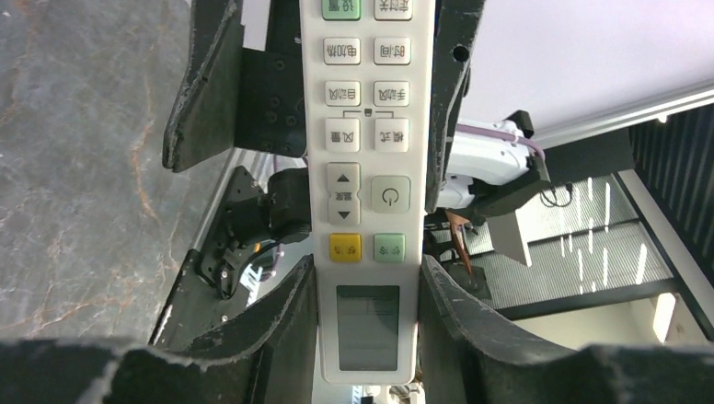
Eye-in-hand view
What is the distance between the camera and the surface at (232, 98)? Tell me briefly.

Looks like 0.19 m.

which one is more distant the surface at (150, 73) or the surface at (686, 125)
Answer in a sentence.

That would be the surface at (686, 125).

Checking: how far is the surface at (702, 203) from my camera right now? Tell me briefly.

Roughly 3.34 m from the viewpoint.

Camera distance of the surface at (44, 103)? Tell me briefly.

Maybe 0.37 m.

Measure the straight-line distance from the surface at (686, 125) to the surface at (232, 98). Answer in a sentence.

I get 4.34 m.

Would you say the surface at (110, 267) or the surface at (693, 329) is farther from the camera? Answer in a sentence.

The surface at (693, 329) is the farther one.

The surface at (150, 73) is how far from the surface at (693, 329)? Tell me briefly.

About 4.61 m, straight-line.

